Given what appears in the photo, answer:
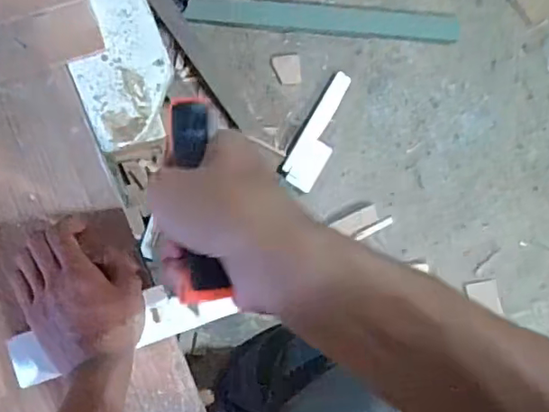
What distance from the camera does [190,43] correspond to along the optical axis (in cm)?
122.0

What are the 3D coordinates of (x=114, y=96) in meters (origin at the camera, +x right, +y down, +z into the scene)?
(-0.147, -0.101, 0.504)

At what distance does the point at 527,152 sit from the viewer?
136.7cm

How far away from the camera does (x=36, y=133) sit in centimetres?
49.4

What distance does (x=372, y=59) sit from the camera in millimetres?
1300

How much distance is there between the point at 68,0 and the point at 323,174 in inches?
35.73

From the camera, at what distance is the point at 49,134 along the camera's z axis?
495 mm

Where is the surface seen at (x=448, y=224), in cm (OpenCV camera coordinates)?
(41.4, 4.5, 134.2)

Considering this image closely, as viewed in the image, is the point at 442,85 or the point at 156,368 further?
the point at 442,85

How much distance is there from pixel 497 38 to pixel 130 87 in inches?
43.01

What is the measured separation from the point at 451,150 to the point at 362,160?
21.7 centimetres

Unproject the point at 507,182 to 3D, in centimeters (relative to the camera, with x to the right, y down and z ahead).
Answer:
(56.2, -5.7, 136.5)

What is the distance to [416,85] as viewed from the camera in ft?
4.32

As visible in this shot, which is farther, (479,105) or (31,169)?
(479,105)

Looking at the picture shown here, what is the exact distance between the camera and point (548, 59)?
135.2 centimetres

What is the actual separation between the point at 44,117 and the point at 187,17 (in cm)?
78.6

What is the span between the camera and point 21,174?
1.612 ft

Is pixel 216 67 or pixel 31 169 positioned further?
pixel 216 67

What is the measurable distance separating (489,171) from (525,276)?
0.878 feet

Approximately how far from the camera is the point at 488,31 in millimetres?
1326

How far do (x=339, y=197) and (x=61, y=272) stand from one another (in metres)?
0.92
